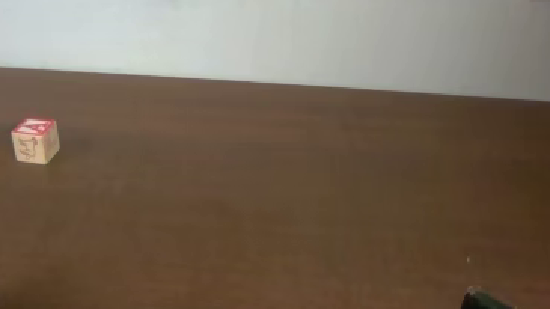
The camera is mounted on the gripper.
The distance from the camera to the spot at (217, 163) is 45.8 cm.
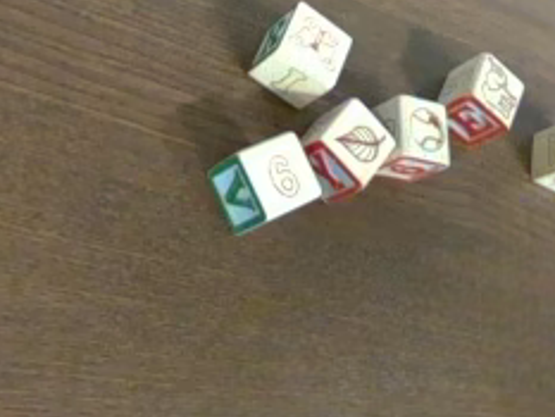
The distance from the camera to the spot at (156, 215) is 31.7 cm.
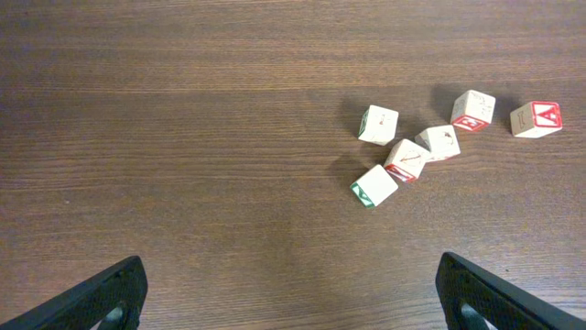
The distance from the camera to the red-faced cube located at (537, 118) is 31.4 cm.
